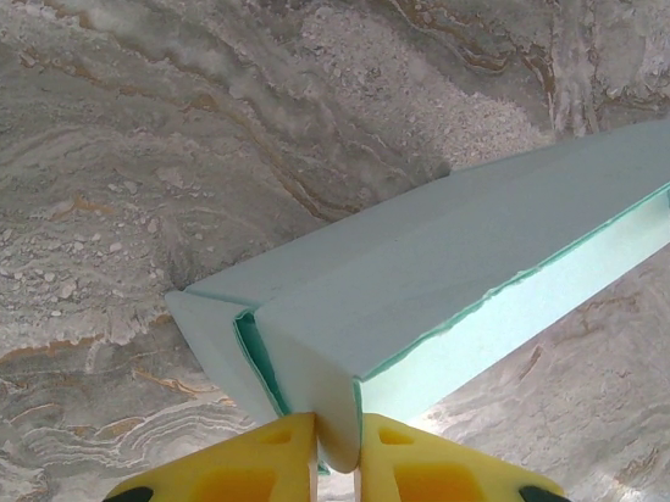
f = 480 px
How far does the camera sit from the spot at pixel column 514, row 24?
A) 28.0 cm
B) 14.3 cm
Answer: A) 28.0 cm
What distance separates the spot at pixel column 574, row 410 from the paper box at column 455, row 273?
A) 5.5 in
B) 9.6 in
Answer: B) 9.6 in
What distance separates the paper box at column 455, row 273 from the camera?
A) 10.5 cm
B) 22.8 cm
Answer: A) 10.5 cm
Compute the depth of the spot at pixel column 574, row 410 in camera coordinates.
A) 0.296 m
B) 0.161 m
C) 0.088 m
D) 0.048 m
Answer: A) 0.296 m
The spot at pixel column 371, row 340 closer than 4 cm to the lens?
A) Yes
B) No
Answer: B) No
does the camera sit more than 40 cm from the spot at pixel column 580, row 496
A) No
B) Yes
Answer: A) No
